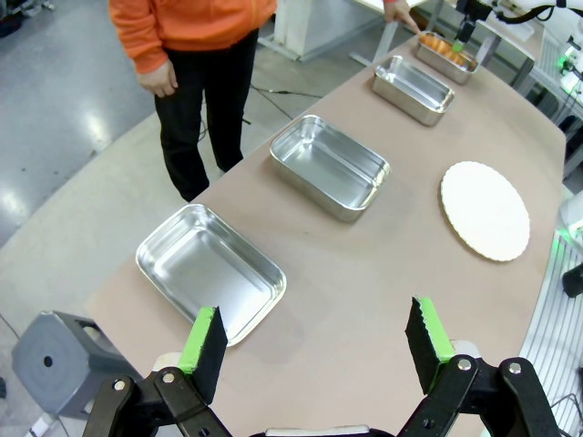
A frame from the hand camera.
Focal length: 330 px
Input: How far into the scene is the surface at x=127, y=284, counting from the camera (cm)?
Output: 43.9cm
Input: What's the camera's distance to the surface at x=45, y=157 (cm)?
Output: 156.9cm
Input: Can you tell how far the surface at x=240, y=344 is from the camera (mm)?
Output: 424mm
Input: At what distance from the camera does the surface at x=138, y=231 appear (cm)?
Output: 144.8cm
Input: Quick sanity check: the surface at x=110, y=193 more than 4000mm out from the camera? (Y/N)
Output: N
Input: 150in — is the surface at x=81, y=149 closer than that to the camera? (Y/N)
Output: Y
